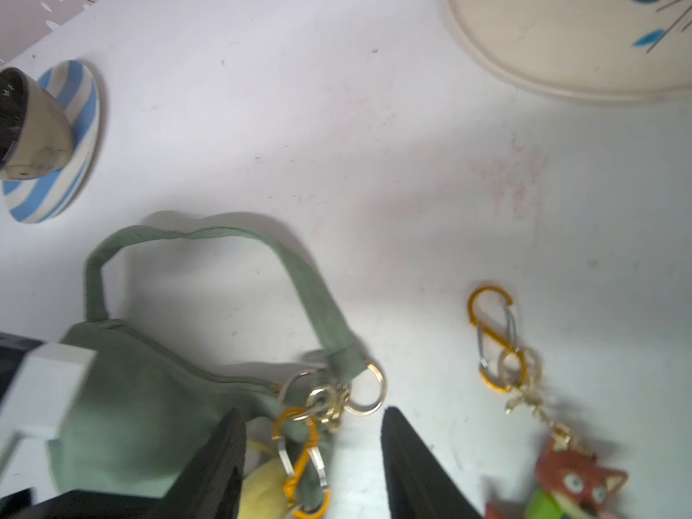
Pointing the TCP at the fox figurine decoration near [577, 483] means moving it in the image down.
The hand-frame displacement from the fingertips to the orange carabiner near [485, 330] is 97 mm right, 20 mm down and 68 mm forward.
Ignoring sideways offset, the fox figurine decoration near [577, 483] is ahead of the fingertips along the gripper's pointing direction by 11 mm.
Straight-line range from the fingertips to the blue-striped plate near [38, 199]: 448 mm.
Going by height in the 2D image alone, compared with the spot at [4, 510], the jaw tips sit higher.
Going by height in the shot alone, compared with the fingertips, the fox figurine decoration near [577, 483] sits lower.
